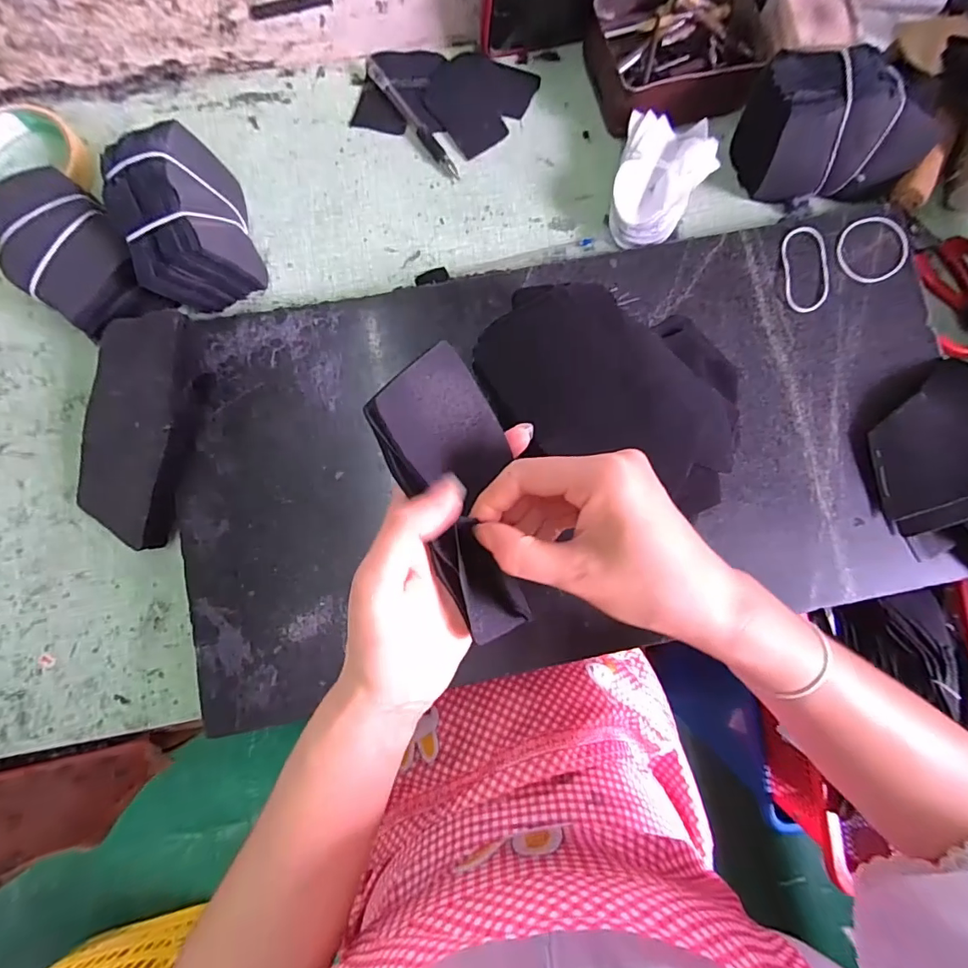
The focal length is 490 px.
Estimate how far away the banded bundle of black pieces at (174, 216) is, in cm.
36.3
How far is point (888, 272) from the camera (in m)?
0.383
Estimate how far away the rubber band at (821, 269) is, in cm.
38.2
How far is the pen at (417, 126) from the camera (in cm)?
41.2
